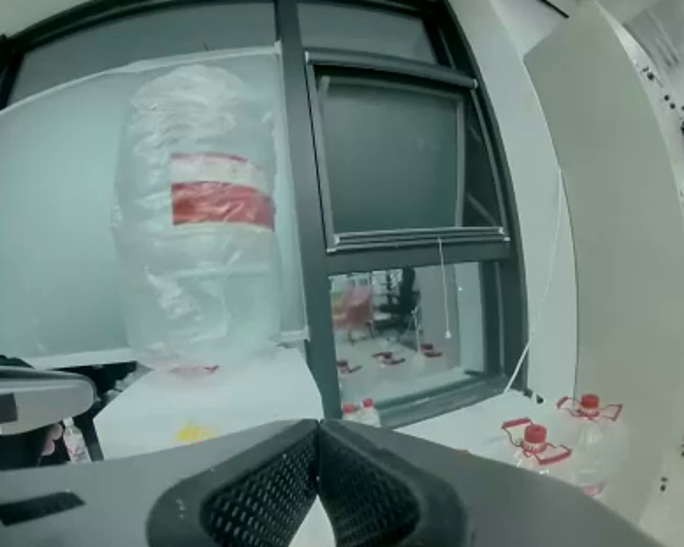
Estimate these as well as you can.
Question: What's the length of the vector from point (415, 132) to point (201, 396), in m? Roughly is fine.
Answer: Close to 1.36m.

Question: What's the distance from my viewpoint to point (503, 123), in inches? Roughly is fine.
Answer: Roughly 43in from the viewpoint.

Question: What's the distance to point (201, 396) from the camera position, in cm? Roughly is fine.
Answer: Approximately 29cm.

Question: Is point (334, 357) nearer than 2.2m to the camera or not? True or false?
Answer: true

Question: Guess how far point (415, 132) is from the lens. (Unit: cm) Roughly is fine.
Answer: Maybe 121cm.

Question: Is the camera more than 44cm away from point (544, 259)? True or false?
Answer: true

